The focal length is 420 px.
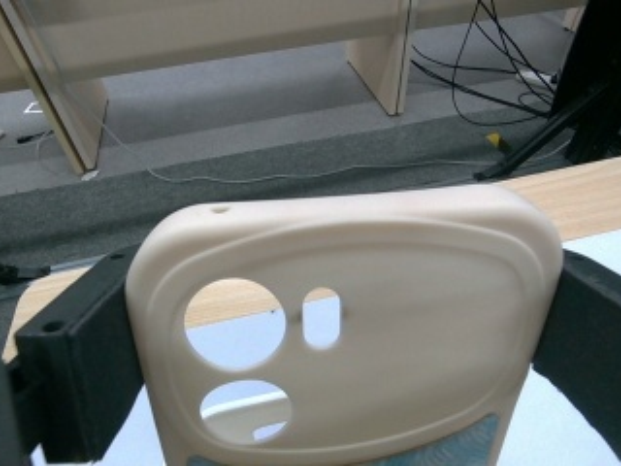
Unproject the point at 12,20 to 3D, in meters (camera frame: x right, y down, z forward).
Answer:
(-0.831, -0.593, 1.152)

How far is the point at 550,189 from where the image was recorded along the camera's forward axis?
1.326ft

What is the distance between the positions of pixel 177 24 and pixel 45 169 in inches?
30.23

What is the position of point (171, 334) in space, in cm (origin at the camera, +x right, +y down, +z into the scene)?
(-2.6, 1.9, 7.8)

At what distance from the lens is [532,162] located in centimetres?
145.7

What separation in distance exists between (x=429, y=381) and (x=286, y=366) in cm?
3.0

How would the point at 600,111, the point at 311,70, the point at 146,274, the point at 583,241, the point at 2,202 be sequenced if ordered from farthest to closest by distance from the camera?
the point at 311,70 → the point at 2,202 → the point at 600,111 → the point at 583,241 → the point at 146,274

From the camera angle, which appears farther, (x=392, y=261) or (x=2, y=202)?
(x=2, y=202)

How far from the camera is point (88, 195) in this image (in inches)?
57.66

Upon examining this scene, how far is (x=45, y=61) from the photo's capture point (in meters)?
1.258

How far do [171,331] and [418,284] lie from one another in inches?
1.83

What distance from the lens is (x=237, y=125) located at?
5.663 ft

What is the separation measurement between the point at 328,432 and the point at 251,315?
215mm

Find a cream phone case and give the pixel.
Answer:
(340, 321)

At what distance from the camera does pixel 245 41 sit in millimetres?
1400

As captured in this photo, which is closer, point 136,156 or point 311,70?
point 136,156

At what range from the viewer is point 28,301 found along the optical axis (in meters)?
0.338

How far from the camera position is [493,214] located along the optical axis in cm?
7.5
